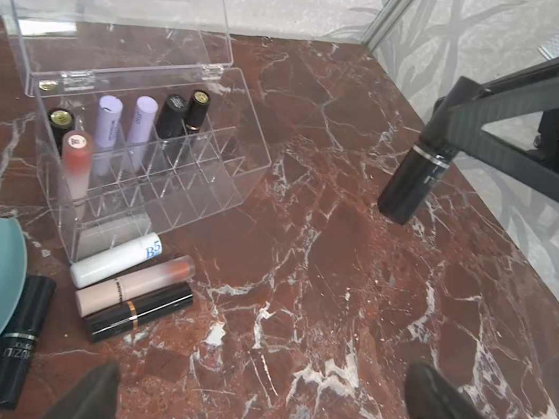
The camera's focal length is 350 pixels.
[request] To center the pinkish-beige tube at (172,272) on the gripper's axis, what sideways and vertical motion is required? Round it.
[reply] It's 7 cm to the left and 11 cm down in the gripper's frame.
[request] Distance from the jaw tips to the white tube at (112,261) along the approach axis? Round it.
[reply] 16 cm in the pointing direction.
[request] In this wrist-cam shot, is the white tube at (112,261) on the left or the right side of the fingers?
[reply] Should be left.
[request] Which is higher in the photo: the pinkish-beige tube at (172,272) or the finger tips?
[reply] In the photo, the pinkish-beige tube at (172,272) appears higher than the finger tips.
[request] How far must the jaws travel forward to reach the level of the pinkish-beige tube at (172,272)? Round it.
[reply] Around 17 cm forward.
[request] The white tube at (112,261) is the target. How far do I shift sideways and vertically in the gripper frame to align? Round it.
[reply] In the gripper's frame, pointing the fingers straight at the white tube at (112,261) calls for a shift of 12 cm to the left and 9 cm down.
